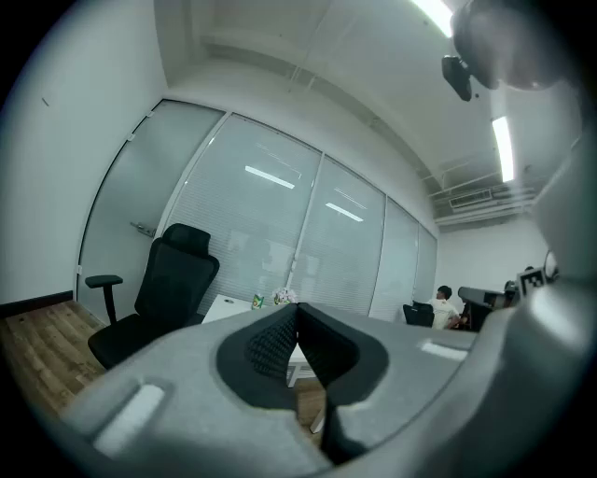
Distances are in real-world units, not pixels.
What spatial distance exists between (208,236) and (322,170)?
1249 millimetres

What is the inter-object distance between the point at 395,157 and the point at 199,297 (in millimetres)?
3334

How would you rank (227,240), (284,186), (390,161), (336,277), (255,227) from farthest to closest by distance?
1. (390,161)
2. (336,277)
3. (284,186)
4. (255,227)
5. (227,240)

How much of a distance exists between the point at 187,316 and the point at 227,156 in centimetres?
126.2

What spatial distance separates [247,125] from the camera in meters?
1.145

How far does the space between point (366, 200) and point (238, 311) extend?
1731 millimetres

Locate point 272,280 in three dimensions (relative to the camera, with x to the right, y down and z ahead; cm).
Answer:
(-21.6, 35.1, 110.9)

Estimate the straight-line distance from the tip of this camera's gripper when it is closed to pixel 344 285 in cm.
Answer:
140.3

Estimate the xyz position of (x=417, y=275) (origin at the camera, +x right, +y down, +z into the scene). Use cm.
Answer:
(205.0, 66.7, 198.2)

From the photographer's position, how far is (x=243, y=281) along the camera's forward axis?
3.363 feet

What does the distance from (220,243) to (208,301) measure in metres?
0.455

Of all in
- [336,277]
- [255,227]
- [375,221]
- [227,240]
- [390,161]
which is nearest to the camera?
[227,240]

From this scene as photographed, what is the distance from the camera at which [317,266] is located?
1.271m

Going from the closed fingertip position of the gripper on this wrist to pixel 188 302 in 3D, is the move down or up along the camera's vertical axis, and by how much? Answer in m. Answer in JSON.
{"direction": "down", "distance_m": 0.347}

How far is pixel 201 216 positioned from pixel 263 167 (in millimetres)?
675

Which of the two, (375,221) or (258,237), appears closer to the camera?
(258,237)

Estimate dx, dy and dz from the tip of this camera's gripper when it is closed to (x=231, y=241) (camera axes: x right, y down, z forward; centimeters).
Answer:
(-52.8, -2.4, 91.3)

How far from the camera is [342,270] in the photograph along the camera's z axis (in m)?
1.373

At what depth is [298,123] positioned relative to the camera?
136.3 centimetres

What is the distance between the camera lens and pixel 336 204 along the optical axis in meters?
1.429

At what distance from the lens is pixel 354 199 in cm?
154.7

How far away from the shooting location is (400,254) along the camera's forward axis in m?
1.800

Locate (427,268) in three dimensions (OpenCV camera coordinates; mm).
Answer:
(2535, 611, 2181)

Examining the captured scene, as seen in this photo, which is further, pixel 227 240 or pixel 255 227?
pixel 255 227

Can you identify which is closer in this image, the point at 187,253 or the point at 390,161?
the point at 187,253

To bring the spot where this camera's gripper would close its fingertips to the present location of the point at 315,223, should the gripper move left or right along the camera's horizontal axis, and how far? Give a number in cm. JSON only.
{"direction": "right", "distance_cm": 14.6}

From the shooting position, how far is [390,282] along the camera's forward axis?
1.653m
